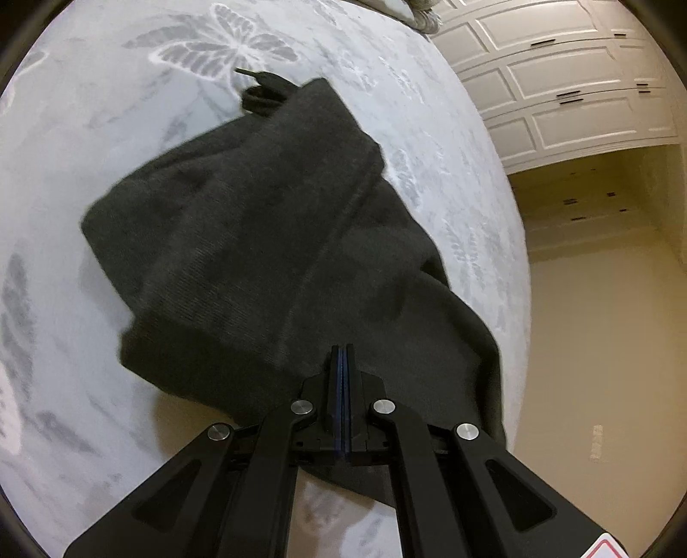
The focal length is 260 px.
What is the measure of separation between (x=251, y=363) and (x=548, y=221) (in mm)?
3929

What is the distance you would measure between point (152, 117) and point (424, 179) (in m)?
0.29

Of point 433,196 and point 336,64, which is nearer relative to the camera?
point 336,64

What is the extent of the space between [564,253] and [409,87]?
9.989 ft

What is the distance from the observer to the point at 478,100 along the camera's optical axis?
4.609 feet

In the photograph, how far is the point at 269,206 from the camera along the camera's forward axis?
0.318 ft

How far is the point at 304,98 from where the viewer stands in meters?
0.10

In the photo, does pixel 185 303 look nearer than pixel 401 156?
Yes

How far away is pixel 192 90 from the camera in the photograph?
10.0cm

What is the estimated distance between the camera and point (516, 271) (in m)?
0.75

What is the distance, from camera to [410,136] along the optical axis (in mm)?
297

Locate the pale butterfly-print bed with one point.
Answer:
(107, 129)

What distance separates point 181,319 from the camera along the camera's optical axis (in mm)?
69

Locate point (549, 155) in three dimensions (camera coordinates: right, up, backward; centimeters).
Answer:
(154.5, 101.0, -137.9)

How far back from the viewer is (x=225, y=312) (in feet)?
0.28

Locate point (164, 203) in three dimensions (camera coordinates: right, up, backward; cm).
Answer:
(-6.8, 3.2, -8.0)

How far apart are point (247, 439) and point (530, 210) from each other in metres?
4.30

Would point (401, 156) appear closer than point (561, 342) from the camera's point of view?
Yes
